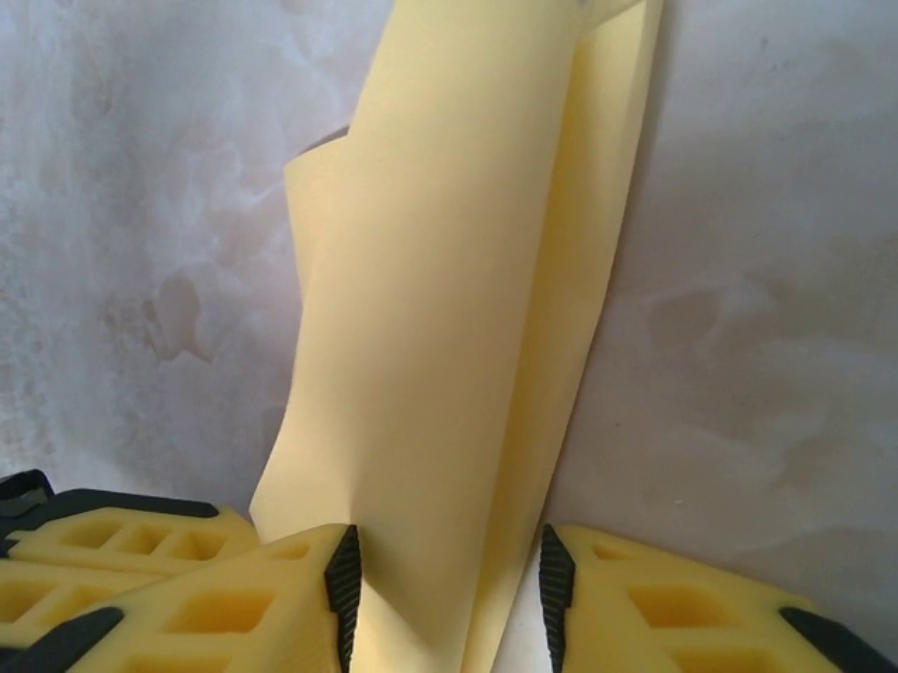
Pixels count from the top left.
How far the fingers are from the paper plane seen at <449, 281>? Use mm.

46

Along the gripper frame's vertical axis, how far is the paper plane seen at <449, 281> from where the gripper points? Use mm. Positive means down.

-41

